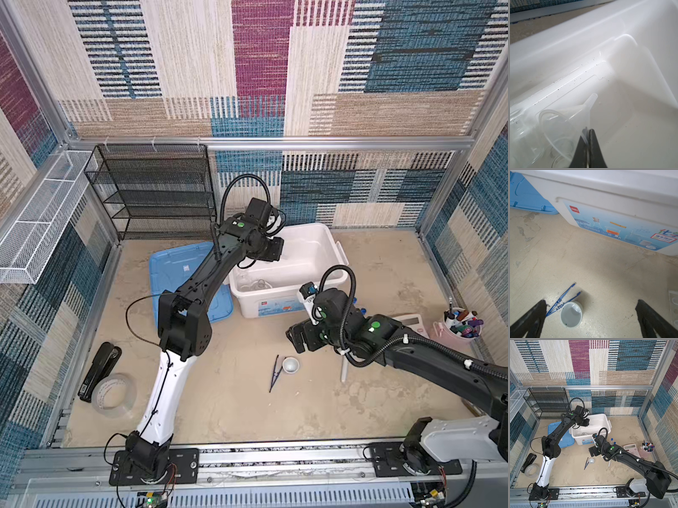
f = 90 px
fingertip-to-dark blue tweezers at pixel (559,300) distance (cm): 16
